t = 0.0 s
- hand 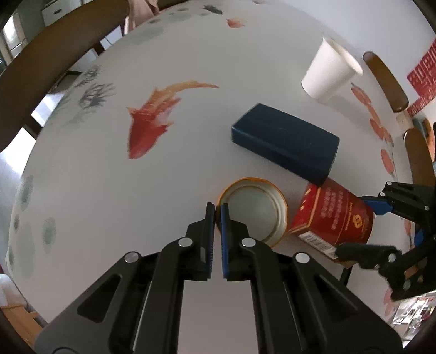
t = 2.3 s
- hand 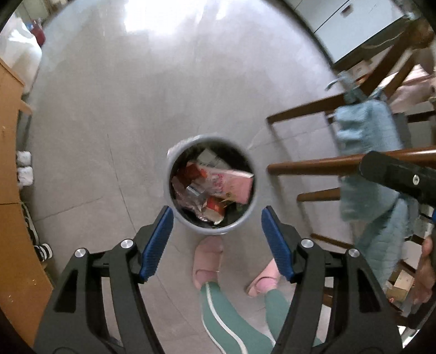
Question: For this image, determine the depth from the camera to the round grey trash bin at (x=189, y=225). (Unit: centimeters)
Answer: 36.5

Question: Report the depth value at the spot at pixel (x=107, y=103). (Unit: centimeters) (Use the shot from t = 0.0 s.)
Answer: 15.3

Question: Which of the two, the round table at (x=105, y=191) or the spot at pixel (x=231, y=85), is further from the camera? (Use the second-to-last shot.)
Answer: spot at pixel (x=231, y=85)

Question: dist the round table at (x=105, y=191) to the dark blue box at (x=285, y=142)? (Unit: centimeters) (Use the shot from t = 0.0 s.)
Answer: 16.1

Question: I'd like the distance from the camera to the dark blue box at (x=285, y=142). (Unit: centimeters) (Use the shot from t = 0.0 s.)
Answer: 13.6

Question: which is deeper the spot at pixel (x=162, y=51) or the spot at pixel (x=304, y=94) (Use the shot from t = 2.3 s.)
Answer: spot at pixel (x=304, y=94)

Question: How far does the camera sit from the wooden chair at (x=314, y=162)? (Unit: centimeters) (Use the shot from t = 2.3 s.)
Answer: 44.6

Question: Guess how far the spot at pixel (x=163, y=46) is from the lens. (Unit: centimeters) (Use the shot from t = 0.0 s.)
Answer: 19.8

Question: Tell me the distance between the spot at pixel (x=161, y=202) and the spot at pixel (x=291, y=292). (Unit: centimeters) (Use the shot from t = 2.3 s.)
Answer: 81.2

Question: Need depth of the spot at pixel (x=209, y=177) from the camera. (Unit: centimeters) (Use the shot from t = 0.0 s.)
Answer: 14.6

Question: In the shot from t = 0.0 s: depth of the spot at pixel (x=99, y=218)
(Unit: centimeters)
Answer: 11.9

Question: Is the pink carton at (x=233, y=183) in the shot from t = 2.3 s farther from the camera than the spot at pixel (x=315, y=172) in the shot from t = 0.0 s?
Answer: Yep.

